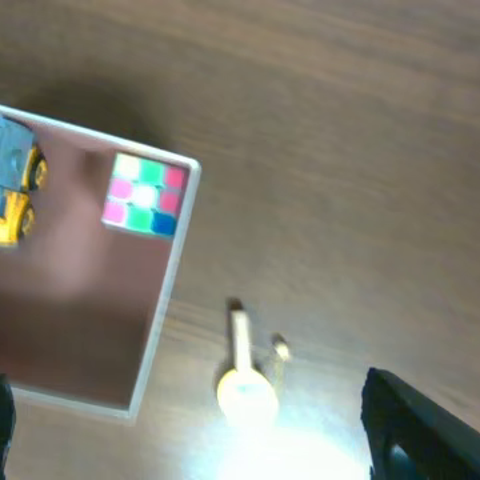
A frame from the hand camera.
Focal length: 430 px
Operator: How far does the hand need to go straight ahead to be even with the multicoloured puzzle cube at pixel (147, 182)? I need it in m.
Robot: 0.258 m
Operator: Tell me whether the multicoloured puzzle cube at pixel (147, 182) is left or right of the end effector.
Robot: Left
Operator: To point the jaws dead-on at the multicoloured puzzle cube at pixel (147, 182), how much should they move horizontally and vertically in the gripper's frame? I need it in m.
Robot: Left: 0.026 m, down: 0.030 m
